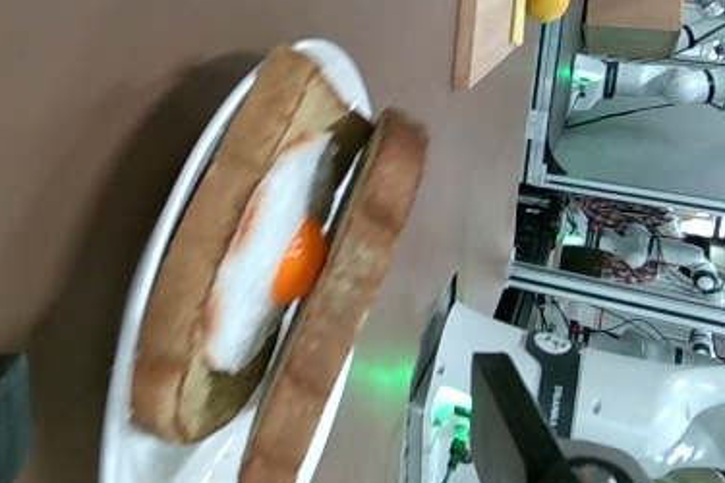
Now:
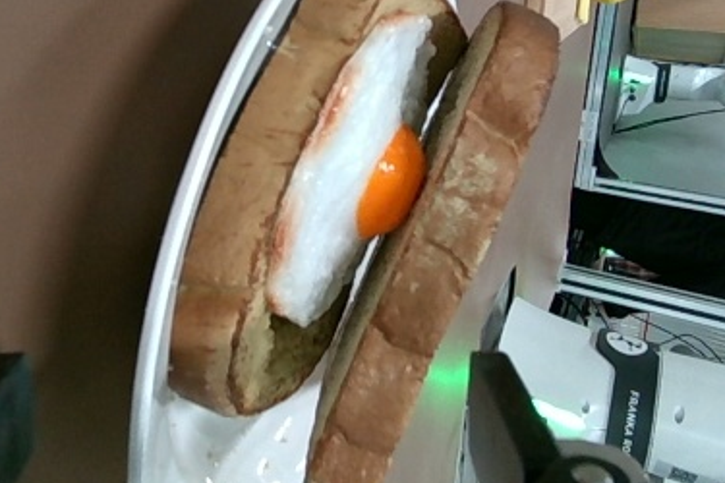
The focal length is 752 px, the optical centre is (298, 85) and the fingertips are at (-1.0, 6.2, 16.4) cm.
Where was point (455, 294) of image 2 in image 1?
[343, 351]
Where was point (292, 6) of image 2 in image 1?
[217, 144]
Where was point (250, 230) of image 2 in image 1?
[188, 312]
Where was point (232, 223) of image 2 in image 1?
[175, 306]
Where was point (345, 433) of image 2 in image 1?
[264, 456]
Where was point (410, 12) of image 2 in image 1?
[310, 135]
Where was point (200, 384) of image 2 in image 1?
[153, 425]
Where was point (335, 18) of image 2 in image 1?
[250, 150]
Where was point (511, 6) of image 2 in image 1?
[393, 121]
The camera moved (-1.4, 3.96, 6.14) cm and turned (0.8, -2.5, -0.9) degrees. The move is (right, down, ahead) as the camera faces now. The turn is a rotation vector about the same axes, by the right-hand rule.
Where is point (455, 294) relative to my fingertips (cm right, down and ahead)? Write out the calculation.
Same point in image 1: (343, 351)
Lens distortion: small
With the camera's turn undone = (343, 351) rotated by (-0.8, 2.5, 0.9) degrees = (372, 365)
Disparity in x = 372 - 455 = -83 px
Pixels from centre = 372 - 298 = 74 px
Depth = (focal length · move right - pixels from centre · move ahead) / disparity = (752 · (-1.4) - 74 · 6.14) / (-83) = (-1052.8 - 454.36) / (-83) = -1507.16 / (-83) = 18.2 cm
Right of the camera = (x - centre x) · depth / focal length = (455 - 298) · 18.2 / 752 = 3.8 cm
Down from the camera = (y - centre y) · depth / focal length = (294 - 85) · 18.2 / 752 = 5.1 cm
From the fingertips = (right, down, depth) - fingertips = (3.8, 5.1, 18.2) - (-1.0, 6.2, 16.4) = (4.8, -1.1, 1.8) cm
If I closed now, would that point be between the fingertips? no
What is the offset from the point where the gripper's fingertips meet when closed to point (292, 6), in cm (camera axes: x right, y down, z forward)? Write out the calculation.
Same point in image 1: (217, 144)
Lens distortion: small
With the camera's turn undone = (217, 144) rotated by (-0.8, 2.5, 0.9) degrees = (249, 153)
Disparity in y = 153 - 6 = 147 px
Pixels from centre = 153 - 85 = 68 px
Depth = (focal length · move down - pixels from centre · move ahead) / disparity = (752 · 3.96 - 68 · 6.14) / 147 = (2977.92 - 417.52) / 147 = 2560.4 / 147 = 17.4 cm
Right of the camera = (x - centre x) · depth / focal length = (292 - 298) · 17.4 / 752 = -0.1 cm
Down from the camera = (y - centre y) · depth / focal length = (6 - 85) · 17.4 / 752 = -1.8 cm
From the fingertips = (right, down, depth) - fingertips = (-0.1, -1.8, 17.4) - (-1.0, 6.2, 16.4) = (0.9, -8.0, 1.0) cm
If I closed now, would that point be between the fingertips? no
